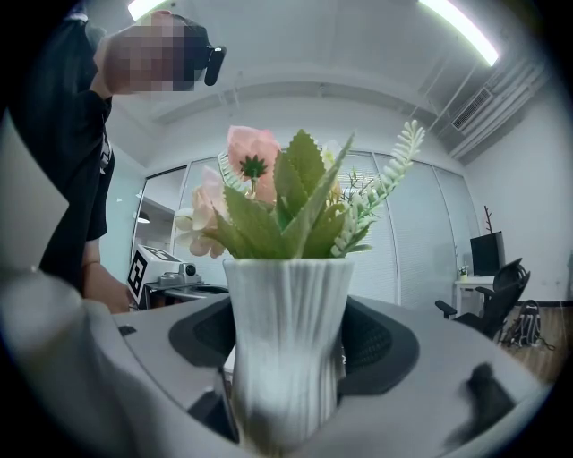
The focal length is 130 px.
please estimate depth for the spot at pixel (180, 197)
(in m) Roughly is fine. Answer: about 1.3 m
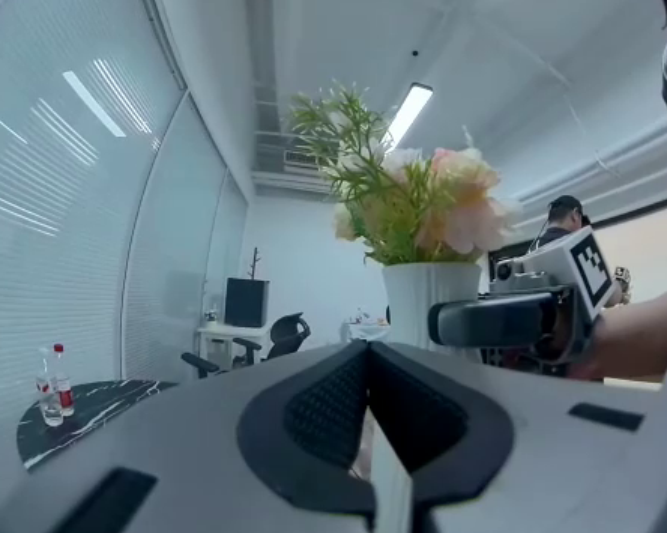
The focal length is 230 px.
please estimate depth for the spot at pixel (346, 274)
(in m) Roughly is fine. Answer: about 3.5 m
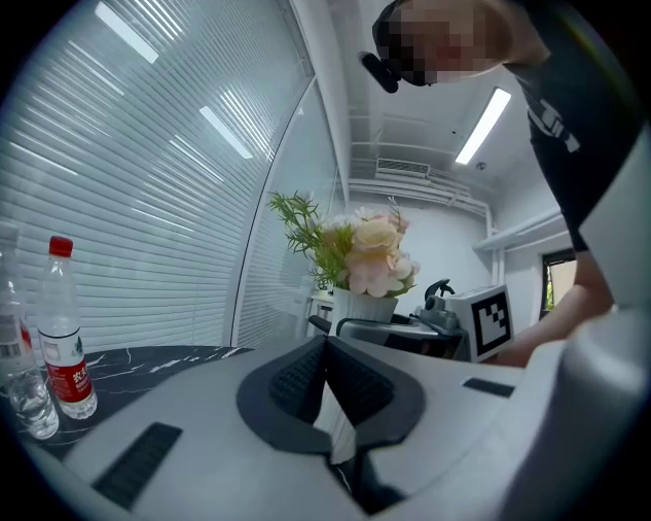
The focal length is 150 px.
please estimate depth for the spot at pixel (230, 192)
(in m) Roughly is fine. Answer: about 0.5 m
